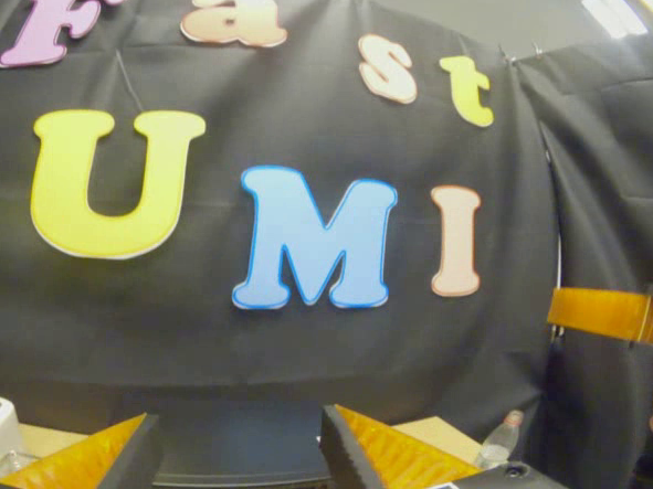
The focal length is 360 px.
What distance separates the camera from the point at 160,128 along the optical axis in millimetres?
608

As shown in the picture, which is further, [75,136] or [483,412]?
[483,412]

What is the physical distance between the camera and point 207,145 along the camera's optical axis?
25.69 inches

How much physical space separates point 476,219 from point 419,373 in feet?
1.60

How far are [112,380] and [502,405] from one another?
1112 millimetres

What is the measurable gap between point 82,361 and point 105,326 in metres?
0.10

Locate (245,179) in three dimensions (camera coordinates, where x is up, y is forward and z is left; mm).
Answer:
(148, 679, 156)

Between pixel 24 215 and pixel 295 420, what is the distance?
651 mm

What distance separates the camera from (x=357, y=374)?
0.77 metres

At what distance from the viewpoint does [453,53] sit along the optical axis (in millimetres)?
945

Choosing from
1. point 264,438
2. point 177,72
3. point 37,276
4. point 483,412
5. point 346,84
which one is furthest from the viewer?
point 483,412

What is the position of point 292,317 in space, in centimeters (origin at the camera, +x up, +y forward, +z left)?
(-16.9, 70.8, 6.7)

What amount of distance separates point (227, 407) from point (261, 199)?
1.470ft

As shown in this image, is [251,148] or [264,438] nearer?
[264,438]

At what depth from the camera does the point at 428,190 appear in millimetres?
866

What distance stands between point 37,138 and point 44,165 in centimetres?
7.7

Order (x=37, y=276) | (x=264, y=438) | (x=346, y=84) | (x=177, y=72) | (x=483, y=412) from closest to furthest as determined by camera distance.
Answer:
1. (x=264, y=438)
2. (x=37, y=276)
3. (x=177, y=72)
4. (x=346, y=84)
5. (x=483, y=412)

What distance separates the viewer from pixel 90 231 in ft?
1.78

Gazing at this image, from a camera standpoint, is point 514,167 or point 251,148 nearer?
point 251,148

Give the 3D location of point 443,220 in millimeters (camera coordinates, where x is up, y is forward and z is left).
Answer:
(71, 875, -305)

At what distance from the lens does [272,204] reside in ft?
2.29

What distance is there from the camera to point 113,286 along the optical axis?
22.05 inches

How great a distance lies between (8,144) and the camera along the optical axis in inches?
18.54
